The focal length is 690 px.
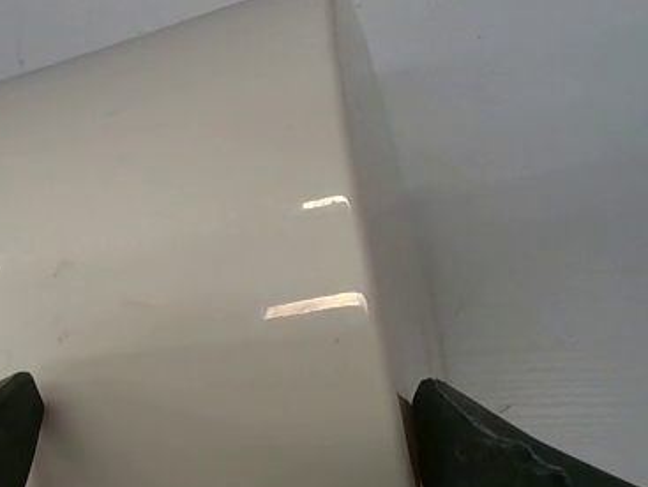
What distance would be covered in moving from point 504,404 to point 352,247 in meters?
0.250

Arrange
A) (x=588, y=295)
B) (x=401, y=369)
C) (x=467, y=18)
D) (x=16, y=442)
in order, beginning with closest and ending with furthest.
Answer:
(x=16, y=442) → (x=401, y=369) → (x=588, y=295) → (x=467, y=18)

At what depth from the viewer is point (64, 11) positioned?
0.520 metres

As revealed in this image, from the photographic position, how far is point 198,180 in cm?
15.0

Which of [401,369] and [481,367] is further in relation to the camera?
[481,367]

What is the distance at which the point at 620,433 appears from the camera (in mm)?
340

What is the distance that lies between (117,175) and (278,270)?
4.7cm

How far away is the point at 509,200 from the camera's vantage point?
1.281 ft

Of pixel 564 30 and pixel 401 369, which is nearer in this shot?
pixel 401 369

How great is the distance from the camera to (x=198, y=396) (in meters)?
0.136

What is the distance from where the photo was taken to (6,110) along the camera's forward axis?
185 millimetres

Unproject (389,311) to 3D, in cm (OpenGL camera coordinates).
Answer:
(1.3, -1.4, -14.6)

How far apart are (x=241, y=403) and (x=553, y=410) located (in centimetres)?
25.8

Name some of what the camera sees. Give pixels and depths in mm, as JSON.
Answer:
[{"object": "curved cream wall", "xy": [149, 343], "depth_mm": 140}]

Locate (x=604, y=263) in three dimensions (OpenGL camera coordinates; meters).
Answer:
(0.142, -0.011, -0.368)

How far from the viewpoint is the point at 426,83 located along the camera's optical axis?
42.4 centimetres

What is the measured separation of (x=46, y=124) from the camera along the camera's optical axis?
174 mm

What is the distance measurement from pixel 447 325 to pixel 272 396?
25.5 cm
